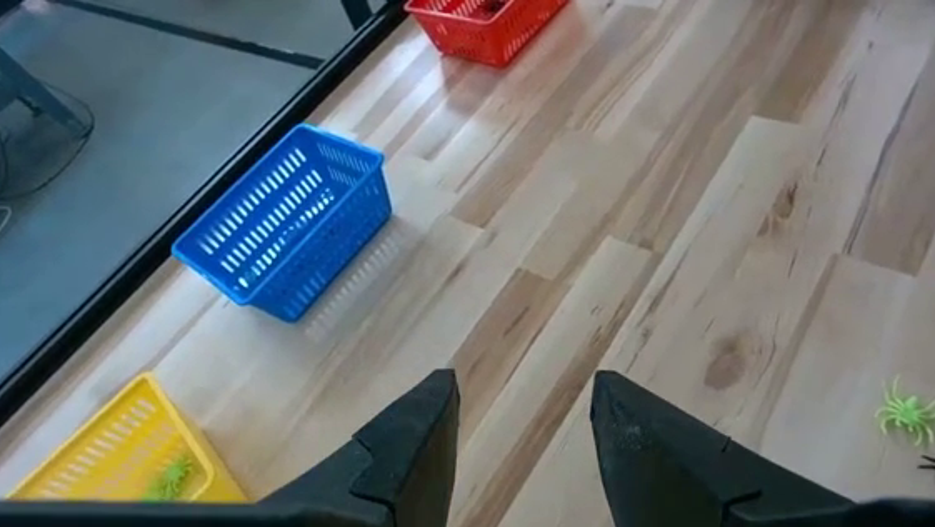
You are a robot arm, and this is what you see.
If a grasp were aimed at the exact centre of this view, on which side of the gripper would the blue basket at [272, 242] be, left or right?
Left

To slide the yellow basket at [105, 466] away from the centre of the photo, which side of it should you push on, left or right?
Right

